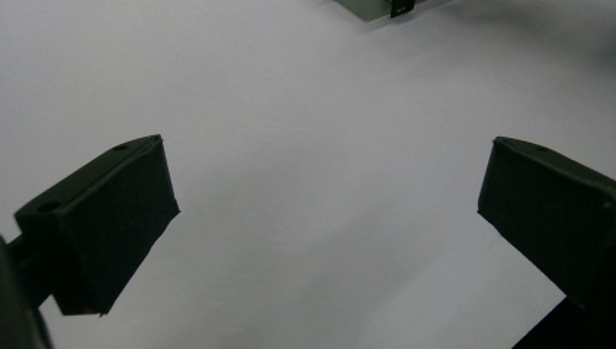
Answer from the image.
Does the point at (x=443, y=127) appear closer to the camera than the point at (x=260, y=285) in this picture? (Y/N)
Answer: N
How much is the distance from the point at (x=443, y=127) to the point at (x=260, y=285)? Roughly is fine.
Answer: 165mm
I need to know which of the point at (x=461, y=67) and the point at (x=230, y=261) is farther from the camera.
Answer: The point at (x=461, y=67)
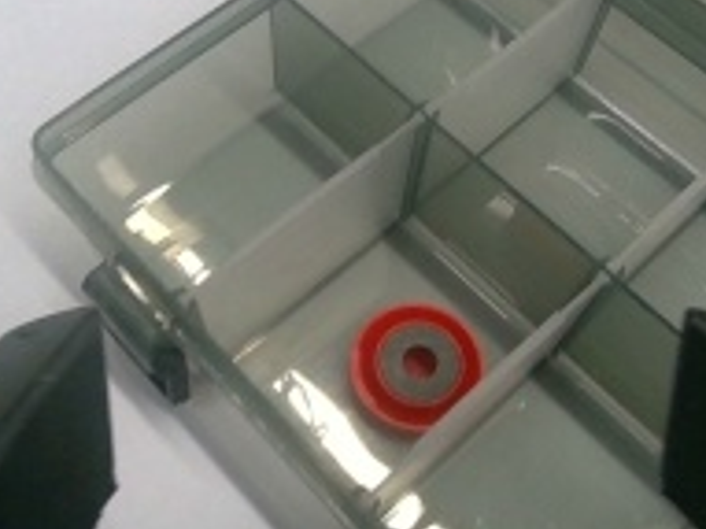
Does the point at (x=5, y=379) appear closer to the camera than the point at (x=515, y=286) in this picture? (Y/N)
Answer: Y
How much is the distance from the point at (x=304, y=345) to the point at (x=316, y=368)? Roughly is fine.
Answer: 6mm
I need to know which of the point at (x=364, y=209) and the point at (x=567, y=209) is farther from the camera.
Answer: The point at (x=567, y=209)
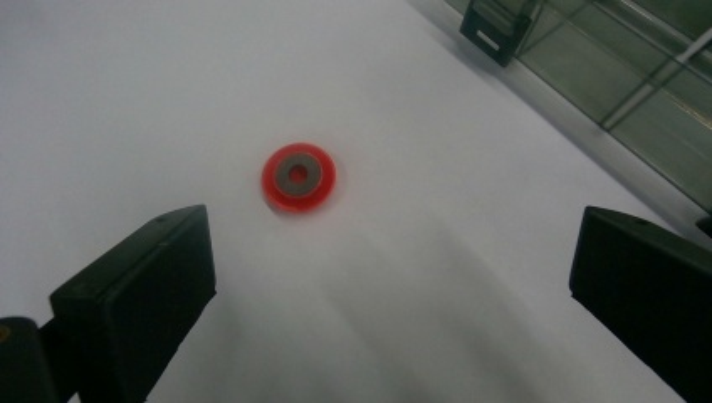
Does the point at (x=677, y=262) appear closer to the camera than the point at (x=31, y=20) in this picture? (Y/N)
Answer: Y
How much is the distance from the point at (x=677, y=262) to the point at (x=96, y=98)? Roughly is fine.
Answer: 213mm
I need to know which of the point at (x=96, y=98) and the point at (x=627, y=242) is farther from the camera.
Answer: The point at (x=96, y=98)
